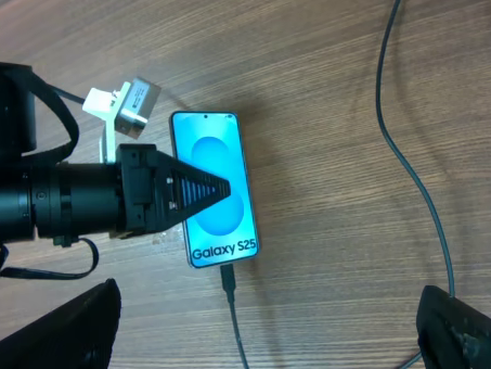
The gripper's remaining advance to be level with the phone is 0.194 m.
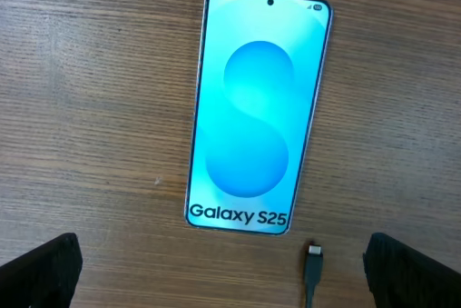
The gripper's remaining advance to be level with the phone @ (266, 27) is 0.106 m.
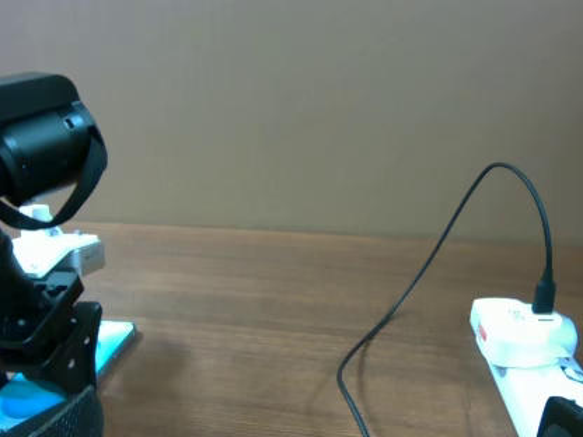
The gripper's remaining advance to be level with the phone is 0.187 m.
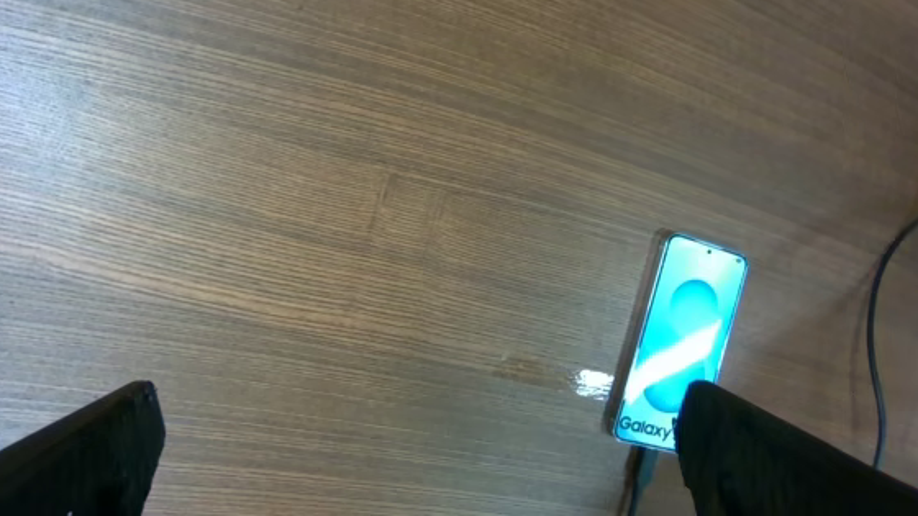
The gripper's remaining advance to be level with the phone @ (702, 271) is 0.245 m.
